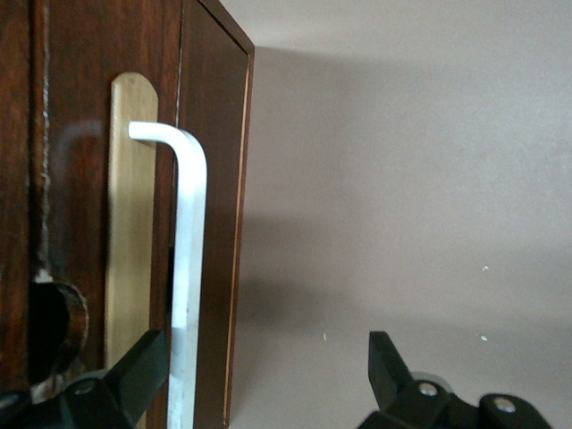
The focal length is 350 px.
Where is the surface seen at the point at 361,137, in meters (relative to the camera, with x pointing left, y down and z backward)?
(-0.058, -0.064, -0.274)

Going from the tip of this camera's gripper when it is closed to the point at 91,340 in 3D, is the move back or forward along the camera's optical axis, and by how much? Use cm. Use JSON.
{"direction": "back", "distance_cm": 2.2}

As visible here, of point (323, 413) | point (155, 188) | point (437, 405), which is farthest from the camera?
point (323, 413)

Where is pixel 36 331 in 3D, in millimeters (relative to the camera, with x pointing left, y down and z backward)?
(89, 40, -120)

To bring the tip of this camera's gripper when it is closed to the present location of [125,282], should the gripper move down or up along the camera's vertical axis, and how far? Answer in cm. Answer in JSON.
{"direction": "up", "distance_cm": 3.3}

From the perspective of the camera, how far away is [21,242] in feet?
0.354

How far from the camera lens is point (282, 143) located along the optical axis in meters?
0.290

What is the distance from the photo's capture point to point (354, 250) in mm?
283

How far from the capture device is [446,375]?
273 millimetres

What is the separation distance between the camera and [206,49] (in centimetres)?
21.3

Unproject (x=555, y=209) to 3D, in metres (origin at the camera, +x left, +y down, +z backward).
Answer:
(-0.191, -0.006, -0.246)

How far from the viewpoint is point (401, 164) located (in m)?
0.269

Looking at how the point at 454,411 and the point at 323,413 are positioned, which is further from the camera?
the point at 323,413

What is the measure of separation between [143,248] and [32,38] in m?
0.094

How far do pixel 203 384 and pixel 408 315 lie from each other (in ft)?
0.552

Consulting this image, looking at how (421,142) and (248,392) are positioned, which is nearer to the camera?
(421,142)

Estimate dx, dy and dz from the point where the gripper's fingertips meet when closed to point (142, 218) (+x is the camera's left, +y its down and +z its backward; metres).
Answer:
(0.059, -0.062, -0.001)

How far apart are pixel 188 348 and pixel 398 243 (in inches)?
7.27

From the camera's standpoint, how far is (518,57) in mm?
244

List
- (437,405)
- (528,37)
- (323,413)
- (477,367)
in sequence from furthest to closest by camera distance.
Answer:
(323,413) > (477,367) > (528,37) > (437,405)

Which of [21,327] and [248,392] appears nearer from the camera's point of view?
[21,327]

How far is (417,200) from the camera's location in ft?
0.879

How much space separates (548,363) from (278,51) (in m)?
0.319

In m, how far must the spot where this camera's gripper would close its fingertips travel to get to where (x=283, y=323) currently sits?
0.141

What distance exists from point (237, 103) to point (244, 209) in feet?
0.290

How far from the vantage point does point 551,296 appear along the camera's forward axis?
25.1 centimetres

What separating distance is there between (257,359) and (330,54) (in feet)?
0.879
